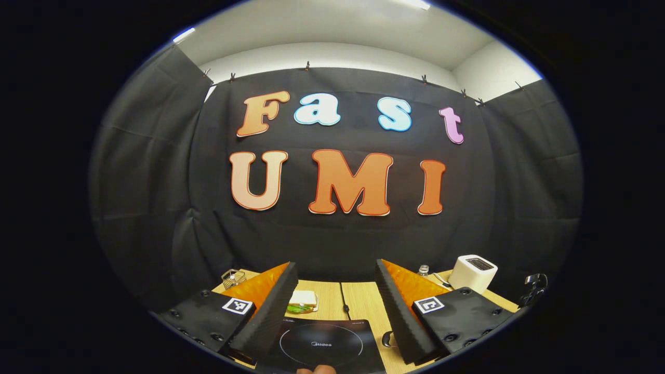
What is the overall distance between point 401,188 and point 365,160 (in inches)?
8.63

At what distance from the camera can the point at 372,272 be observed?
757 millimetres

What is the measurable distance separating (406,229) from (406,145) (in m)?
0.457

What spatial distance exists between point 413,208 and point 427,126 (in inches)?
18.40

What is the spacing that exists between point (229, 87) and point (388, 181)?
106.8 cm

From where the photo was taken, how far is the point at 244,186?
72.2cm

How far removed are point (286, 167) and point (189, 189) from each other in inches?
22.44

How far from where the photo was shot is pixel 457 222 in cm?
69.6

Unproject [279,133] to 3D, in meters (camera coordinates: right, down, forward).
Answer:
(-0.235, -0.284, 0.682)

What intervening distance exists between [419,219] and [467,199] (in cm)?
33.2

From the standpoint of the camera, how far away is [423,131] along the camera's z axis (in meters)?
0.675

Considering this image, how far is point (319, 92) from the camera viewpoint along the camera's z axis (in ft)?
2.198

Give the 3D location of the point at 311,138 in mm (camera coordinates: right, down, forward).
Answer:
(-84, -247, 681)

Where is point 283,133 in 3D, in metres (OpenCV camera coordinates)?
(-0.215, -0.282, 0.681)

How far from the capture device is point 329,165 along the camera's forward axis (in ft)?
2.263

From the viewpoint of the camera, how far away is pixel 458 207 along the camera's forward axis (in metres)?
0.697

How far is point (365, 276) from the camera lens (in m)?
0.760

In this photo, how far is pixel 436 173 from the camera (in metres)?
0.685
